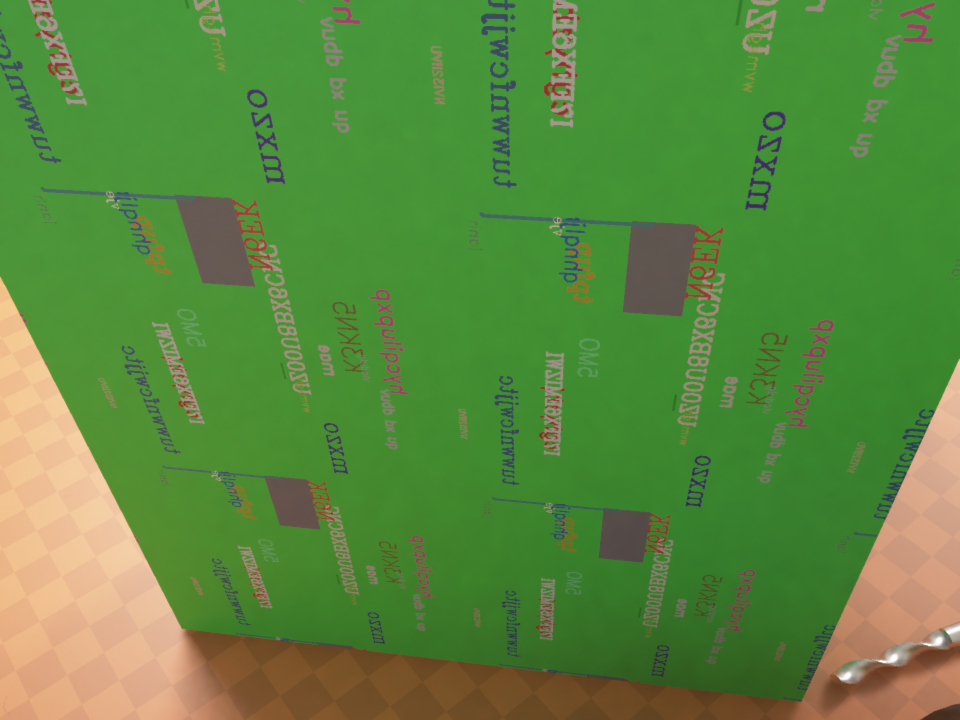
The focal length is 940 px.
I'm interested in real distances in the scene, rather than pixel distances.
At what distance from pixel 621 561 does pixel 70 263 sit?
6.21 inches

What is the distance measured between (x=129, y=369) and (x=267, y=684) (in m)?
0.133

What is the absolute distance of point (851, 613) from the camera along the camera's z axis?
1.048 feet

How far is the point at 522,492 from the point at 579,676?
9.8cm

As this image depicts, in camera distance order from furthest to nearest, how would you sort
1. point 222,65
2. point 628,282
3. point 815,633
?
point 815,633
point 628,282
point 222,65

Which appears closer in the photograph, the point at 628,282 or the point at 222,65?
the point at 222,65

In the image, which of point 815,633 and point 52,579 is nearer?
point 815,633

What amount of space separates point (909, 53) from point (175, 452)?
195mm

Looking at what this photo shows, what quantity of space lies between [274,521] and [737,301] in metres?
0.148

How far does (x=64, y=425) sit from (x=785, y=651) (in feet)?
0.966

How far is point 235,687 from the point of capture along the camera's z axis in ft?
1.012

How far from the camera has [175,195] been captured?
0.617 feet

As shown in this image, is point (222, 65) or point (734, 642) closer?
point (222, 65)

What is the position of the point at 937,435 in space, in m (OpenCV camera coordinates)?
(0.182, 0.030, 0.373)

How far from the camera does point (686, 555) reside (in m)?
0.250

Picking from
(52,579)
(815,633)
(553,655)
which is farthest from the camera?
(52,579)

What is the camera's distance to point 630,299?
19.0cm

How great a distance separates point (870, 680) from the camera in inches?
11.91

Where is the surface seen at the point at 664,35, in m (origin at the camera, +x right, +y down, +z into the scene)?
(0.030, -0.052, 0.150)

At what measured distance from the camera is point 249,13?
0.518 feet

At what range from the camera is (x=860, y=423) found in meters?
0.206

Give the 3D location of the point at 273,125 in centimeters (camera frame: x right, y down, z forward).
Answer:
(-3.8, -4.3, 17.3)

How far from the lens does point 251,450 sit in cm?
24.5
